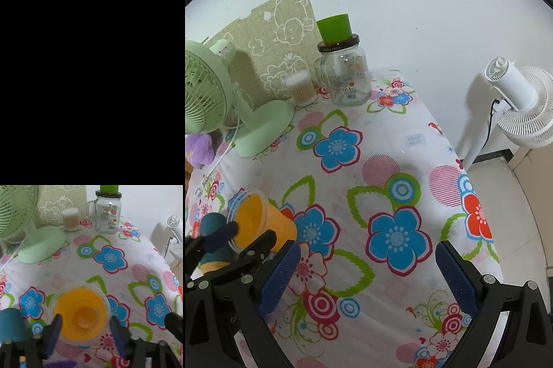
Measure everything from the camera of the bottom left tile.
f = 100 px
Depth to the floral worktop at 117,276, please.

About 22.7cm.

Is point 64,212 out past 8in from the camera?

Yep.

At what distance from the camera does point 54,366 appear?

11.4cm, roughly.

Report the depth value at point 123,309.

I'd say 18.8cm.

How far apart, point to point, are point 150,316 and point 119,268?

Just about 13.1cm.

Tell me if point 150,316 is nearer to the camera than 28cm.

Yep.

